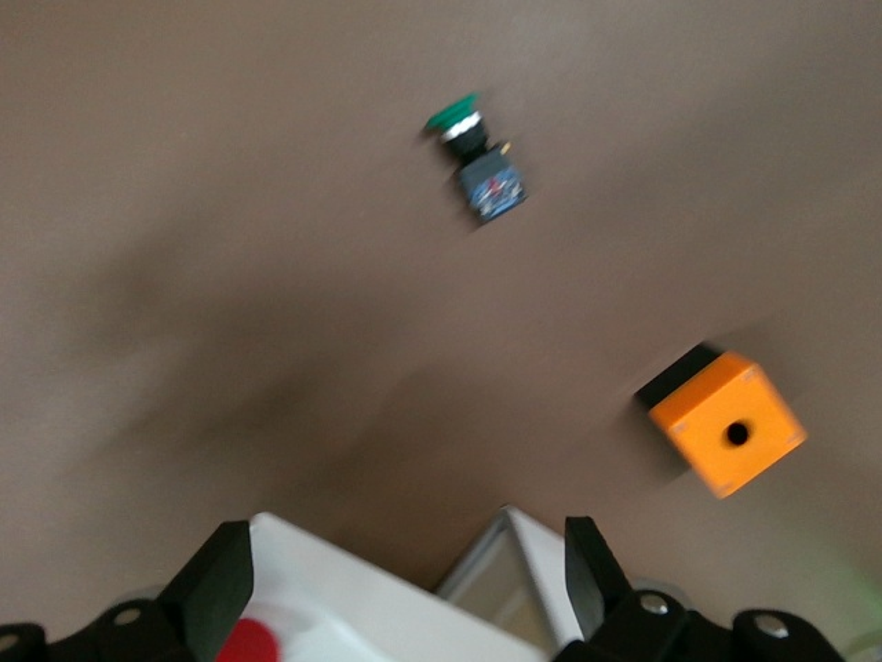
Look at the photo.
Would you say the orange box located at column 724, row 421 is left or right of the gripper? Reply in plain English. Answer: Going by the photo, right.
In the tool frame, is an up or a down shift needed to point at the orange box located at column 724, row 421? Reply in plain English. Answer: The gripper should go down.
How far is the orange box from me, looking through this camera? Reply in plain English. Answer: 14.8 inches from the camera.
